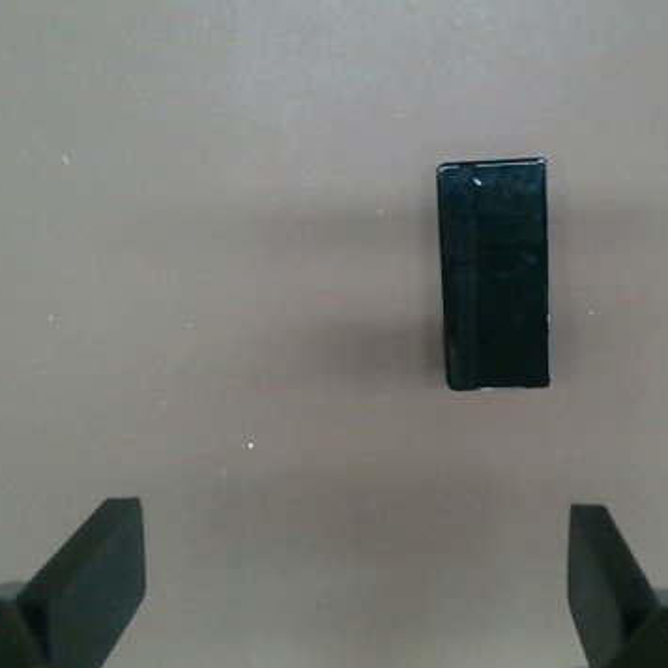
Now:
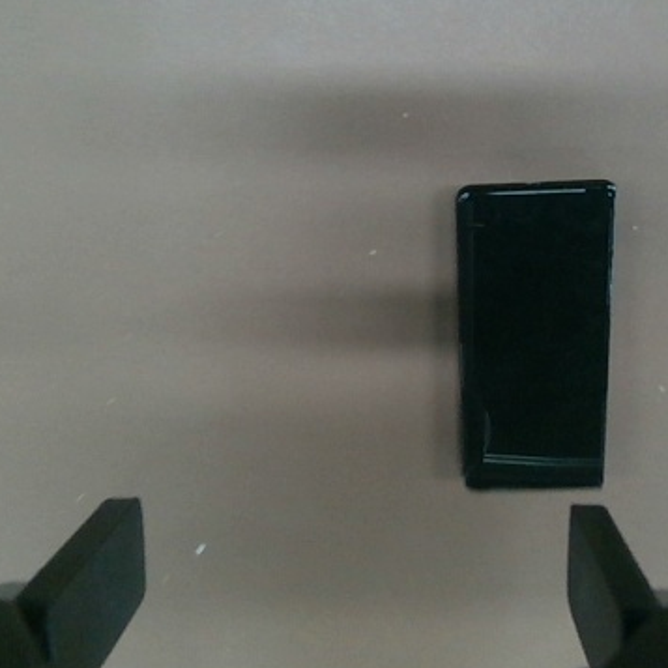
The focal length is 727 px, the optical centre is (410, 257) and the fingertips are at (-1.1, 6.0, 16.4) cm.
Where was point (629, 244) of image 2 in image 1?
[559, 203]
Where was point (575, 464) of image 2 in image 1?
[528, 368]
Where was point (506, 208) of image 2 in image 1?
[470, 176]
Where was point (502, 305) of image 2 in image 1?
[470, 246]
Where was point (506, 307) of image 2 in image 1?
[473, 247]
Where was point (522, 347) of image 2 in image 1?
[485, 276]
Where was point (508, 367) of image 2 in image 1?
[475, 291]
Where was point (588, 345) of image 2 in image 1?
[533, 275]
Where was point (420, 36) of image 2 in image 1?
[410, 61]
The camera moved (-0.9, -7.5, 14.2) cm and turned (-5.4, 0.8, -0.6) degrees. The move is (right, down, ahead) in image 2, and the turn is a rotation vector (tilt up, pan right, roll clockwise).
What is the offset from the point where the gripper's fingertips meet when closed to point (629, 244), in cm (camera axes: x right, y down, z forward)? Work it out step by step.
In image 1: (559, 203)
Lens distortion: small
With the camera's turn undone = (559, 203) rotated by (5.4, -0.8, 0.6) degrees = (551, 135)
Parallax in y = 135 - 244 = -109 px
Pixels from centre = 135 - 257 = -122 px
Depth = (focal length * move down - pixels from centre * move ahead) / parallax = (727 * (-7.5) - (-122) * 14.2) / (-109) = (-5452.5 - (-1732.4)) / (-109) = -3720.1 / (-109) = 34.1 cm
Right of the camera = (x - centre x) * depth / focal length = (629 - 410) * 34.1 / 727 = 10.3 cm
Down from the camera = (y - centre y) * depth / focal length = (244 - 257) * 34.1 / 727 = -0.6 cm
Offset = (right, down, depth) - fingertips = (10.3, -0.6, 34.1) - (-1.1, 6.0, 16.4) = (11.4, -6.6, 17.7) cm
Is that point where the fingertips would close? no
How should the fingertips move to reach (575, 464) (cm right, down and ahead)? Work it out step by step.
In image 1: (528, 368)
Lens distortion: small
With the camera's turn undone = (528, 368) rotated by (5.4, -0.8, 0.6) degrees = (516, 300)
Parallax in y = 300 - 464 = -164 px
Pixels from centre = 300 - 257 = 43 px
Depth = (focal length * move down - pixels from centre * move ahead) / parallax = (727 * (-7.5) - 43 * 14.2) / (-164) = (-5452.5 - 610.6) / (-164) = -6063.1 / (-164) = 37.0 cm
Right of the camera = (x - centre x) * depth / focal length = (575 - 410) * 37.0 / 727 = 8.4 cm
Down from the camera = (y - centre y) * depth / focal length = (464 - 257) * 37.0 / 727 = 10.5 cm
Offset = (right, down, depth) - fingertips = (8.4, 10.5, 37.0) - (-1.1, 6.0, 16.4) = (9.5, 4.5, 20.6) cm
Is that point where the fingertips would close? no
